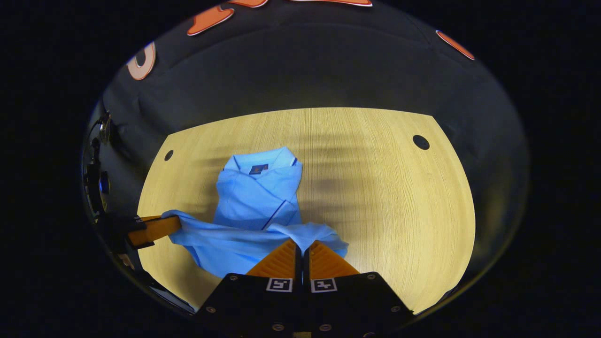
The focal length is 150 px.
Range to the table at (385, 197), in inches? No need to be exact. 10 in.
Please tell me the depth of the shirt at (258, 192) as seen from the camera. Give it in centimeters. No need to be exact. 30 cm.
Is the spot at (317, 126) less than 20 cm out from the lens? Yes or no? No.
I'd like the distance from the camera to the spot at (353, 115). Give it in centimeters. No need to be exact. 40 cm.
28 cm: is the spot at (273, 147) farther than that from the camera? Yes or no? Yes.
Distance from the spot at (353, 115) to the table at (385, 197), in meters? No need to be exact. 0.29 m.
